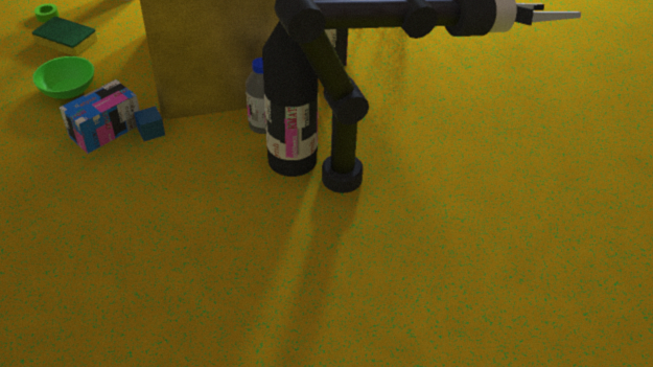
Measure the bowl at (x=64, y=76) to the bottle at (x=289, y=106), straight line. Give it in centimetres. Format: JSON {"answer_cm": 56}
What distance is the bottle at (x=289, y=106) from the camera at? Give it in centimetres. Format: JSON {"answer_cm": 109}
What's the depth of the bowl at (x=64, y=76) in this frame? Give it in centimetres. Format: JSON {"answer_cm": 138}
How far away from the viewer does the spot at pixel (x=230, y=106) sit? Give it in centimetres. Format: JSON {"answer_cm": 132}
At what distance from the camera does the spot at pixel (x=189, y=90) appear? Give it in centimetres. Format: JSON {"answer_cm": 127}
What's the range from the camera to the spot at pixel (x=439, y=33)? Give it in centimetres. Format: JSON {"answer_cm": 152}
